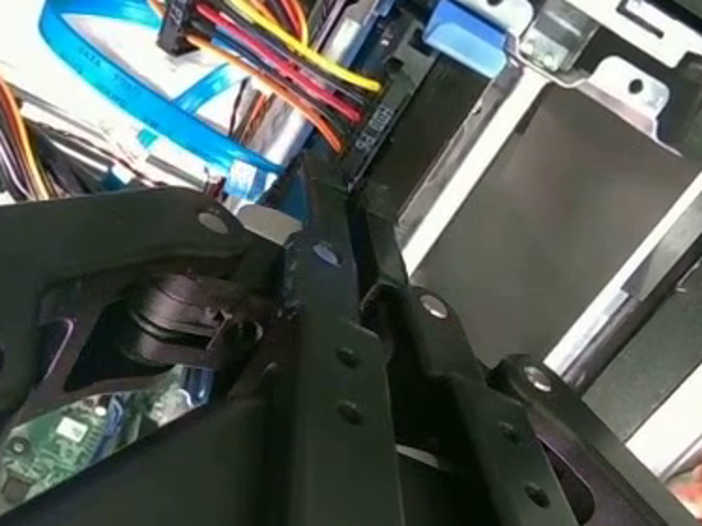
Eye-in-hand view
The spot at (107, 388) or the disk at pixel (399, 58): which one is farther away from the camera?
disk at pixel (399, 58)
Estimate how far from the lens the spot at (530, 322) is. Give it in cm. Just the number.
22
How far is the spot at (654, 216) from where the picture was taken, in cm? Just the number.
17
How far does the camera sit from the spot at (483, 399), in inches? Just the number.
4
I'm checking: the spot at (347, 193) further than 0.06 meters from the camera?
Yes.
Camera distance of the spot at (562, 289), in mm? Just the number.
212
